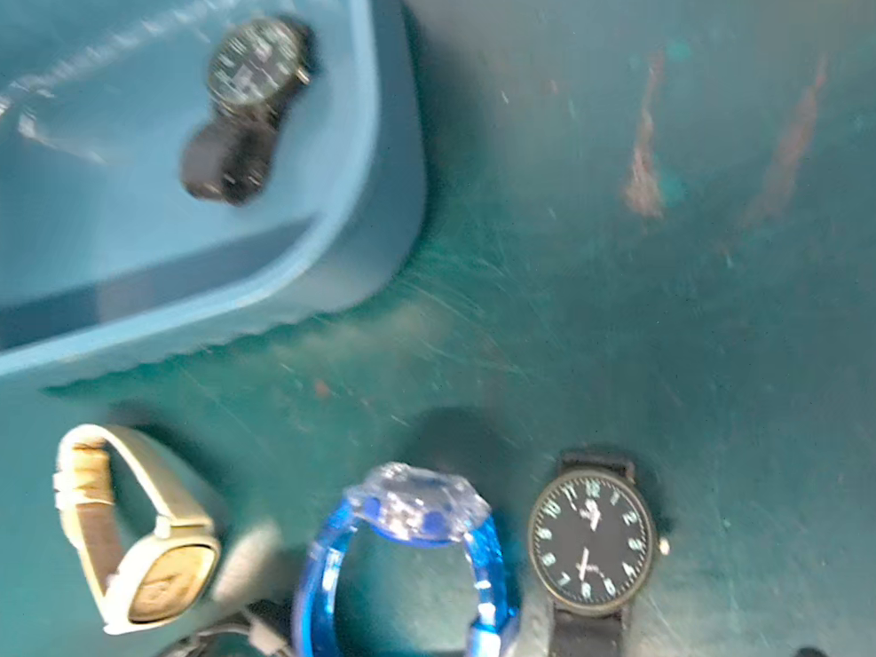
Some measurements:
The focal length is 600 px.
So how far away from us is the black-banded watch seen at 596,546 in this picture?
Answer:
About 18.6 centimetres
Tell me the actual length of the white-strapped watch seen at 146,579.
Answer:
About 8.1 centimetres
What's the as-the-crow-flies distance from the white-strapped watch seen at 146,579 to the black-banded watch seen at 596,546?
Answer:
About 15.3 centimetres
